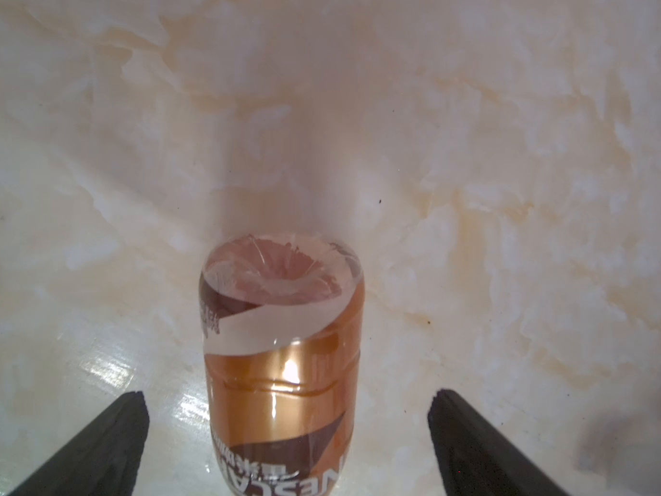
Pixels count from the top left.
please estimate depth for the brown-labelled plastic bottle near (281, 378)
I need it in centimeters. about 9.6 cm
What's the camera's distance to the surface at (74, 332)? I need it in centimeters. about 13.4 cm
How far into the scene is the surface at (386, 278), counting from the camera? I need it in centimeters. about 17.2 cm
